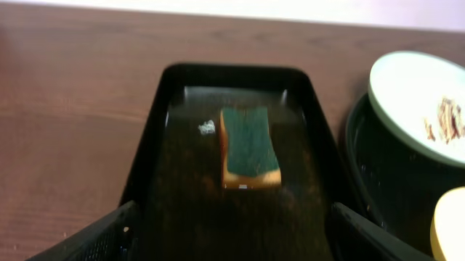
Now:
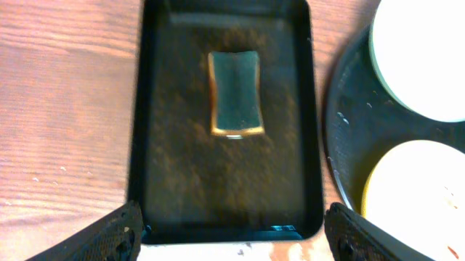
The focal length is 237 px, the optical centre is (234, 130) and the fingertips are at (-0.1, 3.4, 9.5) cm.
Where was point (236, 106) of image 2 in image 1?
[249, 151]
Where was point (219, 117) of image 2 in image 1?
[231, 161]
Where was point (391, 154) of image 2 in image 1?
[443, 205]
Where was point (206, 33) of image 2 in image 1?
[216, 102]
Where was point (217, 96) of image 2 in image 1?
[228, 144]
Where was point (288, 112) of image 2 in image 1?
[305, 166]
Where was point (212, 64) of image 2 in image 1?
[223, 118]
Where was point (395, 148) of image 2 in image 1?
[444, 197]
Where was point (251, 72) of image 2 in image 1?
[262, 123]
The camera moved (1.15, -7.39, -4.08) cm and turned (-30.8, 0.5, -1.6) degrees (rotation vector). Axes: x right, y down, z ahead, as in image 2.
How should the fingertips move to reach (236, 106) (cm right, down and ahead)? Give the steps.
Match in image 1: (249, 151)
Lens distortion: small
With the camera's turn undone = (249, 151) rotated by (30.8, -0.5, 1.6) degrees = (250, 16)
Shift in y = 16 - 106 = -90 px
Pixels from centre = 16 - 130 = -114 px
Depth = (focal length * move down - pixels from centre * move ahead) / shift = (237 * (-7.39) - (-114) * (-4.08)) / (-90) = (-1751.43 - 465.12) / (-90) = -2216.55 / (-90) = 24.6 cm
Right of the camera = (x - centre x) * depth / focal length = (236 - 234) * 24.6 / 237 = 0.2 cm
Down from the camera = (y - centre y) * depth / focal length = (106 - 130) * 24.6 / 237 = -2.5 cm
From the fingertips = (right, down, depth) - fingertips = (0.2, -2.5, 24.6) - (-0.1, 3.4, 9.5) = (0.3, -5.9, 15.1) cm
Is that point where the fingertips would close? no
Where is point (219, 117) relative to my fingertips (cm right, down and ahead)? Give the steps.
Match in image 1: (231, 161)
Lens distortion: small
With the camera's turn undone = (231, 161) rotated by (30.8, -0.5, 1.6) degrees = (230, 28)
Shift in y = 28 - 117 = -89 px
Pixels from centre = 28 - 130 = -102 px
Depth = (focal length * move down - pixels from centre * move ahead) / shift = (237 * (-7.39) - (-102) * (-4.08)) / (-89) = (-1751.43 - 416.16) / (-89) = -2167.59 / (-89) = 24.4 cm
Right of the camera = (x - centre x) * depth / focal length = (219 - 234) * 24.4 / 237 = -1.5 cm
Down from the camera = (y - centre y) * depth / focal length = (117 - 130) * 24.4 / 237 = -1.3 cm
From the fingertips = (right, down, depth) - fingertips = (-1.5, -1.3, 24.4) - (-0.1, 3.4, 9.5) = (-1.4, -4.7, 14.9) cm
Is that point where the fingertips would close? no
